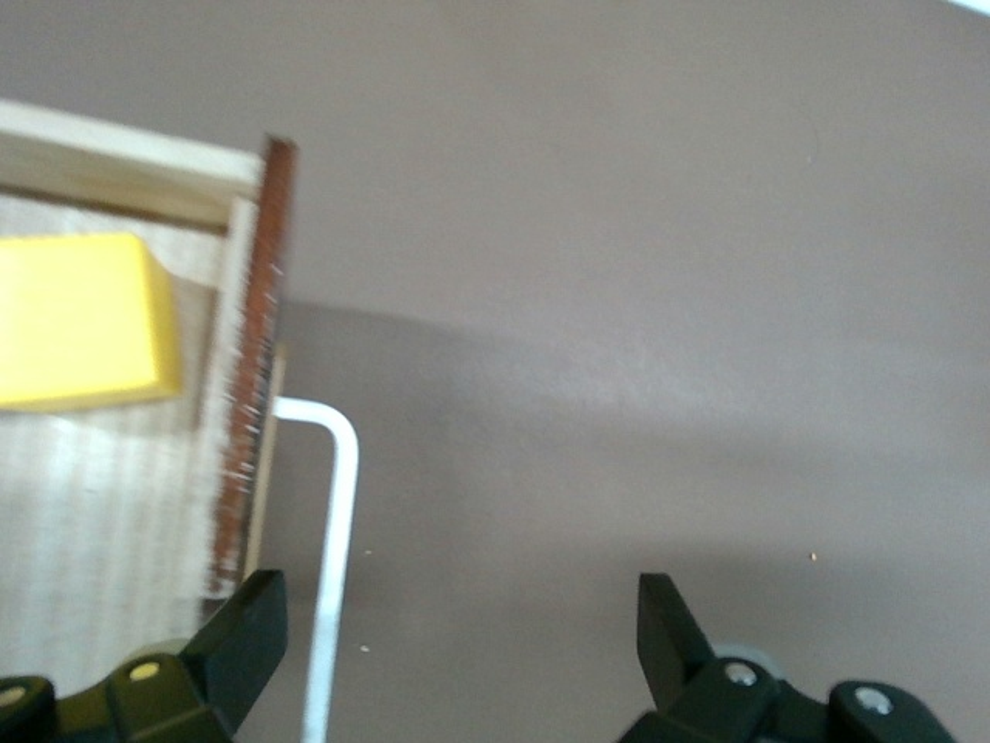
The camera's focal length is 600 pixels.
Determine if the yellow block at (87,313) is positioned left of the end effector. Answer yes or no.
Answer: Yes.
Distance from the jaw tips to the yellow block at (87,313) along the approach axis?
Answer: 2.5 cm.
